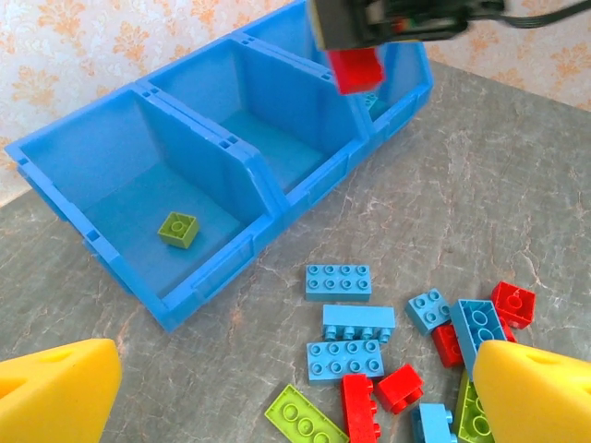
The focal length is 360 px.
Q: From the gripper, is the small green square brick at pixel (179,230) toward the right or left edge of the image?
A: left
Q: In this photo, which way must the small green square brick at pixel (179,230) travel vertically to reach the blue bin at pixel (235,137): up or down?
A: up
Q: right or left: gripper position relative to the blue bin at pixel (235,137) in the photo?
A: right
